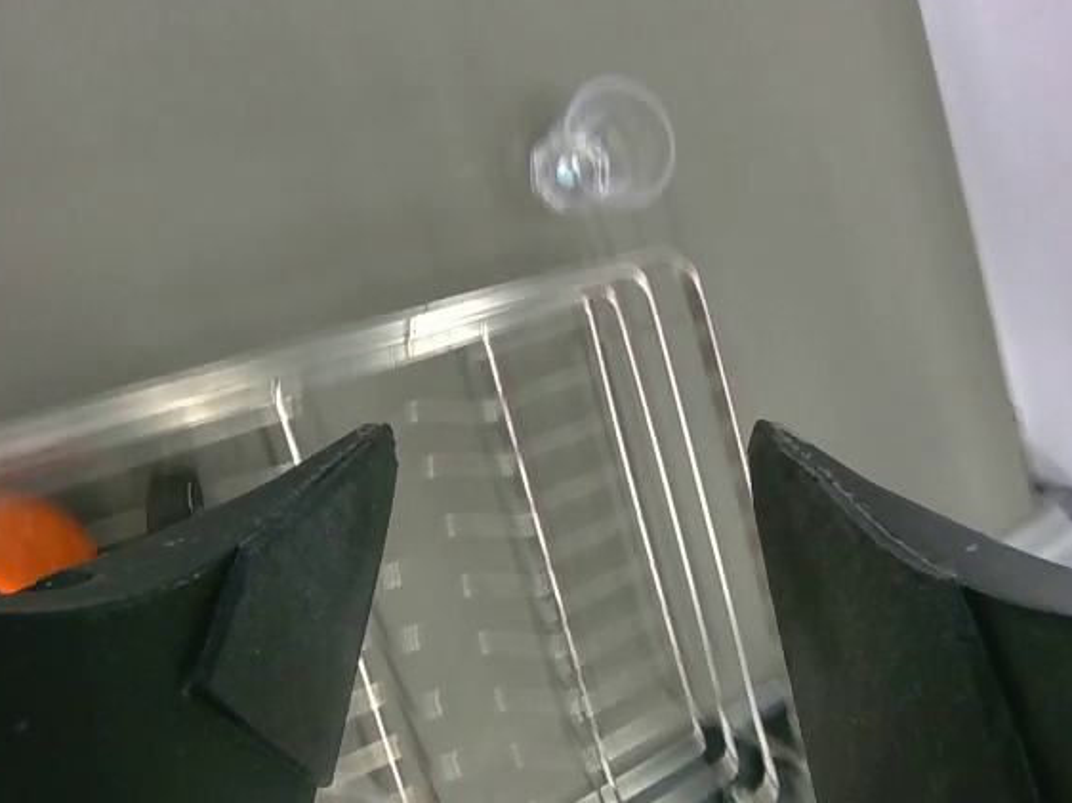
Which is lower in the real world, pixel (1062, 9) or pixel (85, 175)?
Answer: The one that's lower is pixel (85, 175).
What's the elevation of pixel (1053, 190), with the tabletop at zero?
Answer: Relative to the tabletop, the height of pixel (1053, 190) is 3.4 centimeters.
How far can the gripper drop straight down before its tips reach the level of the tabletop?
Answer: To bring its tips level with the tabletop, the hand must descend 26.6 centimeters.
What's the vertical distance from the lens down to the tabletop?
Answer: The camera is 40.3 centimeters above the tabletop.
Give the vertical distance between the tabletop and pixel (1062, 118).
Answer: Pixel (1062, 118) is 5.0 centimeters above the tabletop.
